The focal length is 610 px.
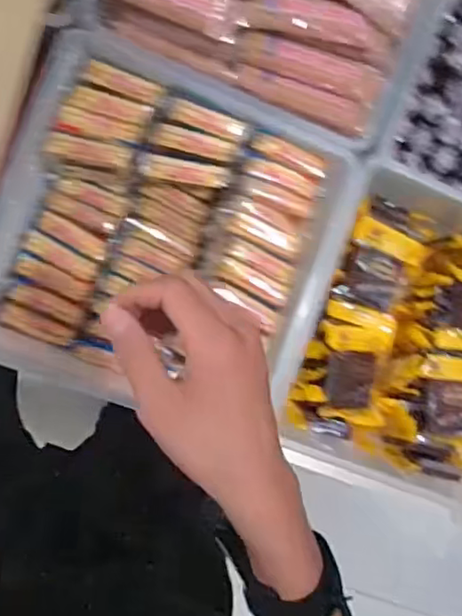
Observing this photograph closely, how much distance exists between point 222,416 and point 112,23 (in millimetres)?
386

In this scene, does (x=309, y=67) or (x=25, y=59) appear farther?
(x=309, y=67)

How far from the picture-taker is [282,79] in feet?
1.809

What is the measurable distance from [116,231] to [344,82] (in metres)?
0.262

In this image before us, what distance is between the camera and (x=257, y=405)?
33.2 cm

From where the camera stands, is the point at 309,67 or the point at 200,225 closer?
the point at 309,67

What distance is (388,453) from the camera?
2.250 feet

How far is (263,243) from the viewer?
1.864 ft

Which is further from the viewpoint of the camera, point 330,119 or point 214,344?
point 330,119

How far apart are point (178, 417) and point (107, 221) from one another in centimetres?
34.1

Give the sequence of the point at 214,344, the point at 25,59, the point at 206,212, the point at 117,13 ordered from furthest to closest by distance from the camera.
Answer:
1. the point at 206,212
2. the point at 117,13
3. the point at 25,59
4. the point at 214,344

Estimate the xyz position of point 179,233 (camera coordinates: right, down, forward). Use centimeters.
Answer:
(-5.3, -7.5, 61.5)

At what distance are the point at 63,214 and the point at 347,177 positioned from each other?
28.2cm

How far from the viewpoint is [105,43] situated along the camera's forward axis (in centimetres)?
53.6

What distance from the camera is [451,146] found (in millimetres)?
634

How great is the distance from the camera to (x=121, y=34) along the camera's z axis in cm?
53.4

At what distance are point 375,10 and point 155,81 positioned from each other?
0.664ft

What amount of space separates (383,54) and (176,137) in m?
0.203

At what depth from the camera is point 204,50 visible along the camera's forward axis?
0.543m

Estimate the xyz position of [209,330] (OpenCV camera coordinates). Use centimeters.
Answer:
(-1.1, 1.2, 32.1)

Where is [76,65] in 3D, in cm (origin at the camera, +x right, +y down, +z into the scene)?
(-13.8, -21.8, 53.7)

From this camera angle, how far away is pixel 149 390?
32.3 cm

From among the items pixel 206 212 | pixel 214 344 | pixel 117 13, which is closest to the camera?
pixel 214 344
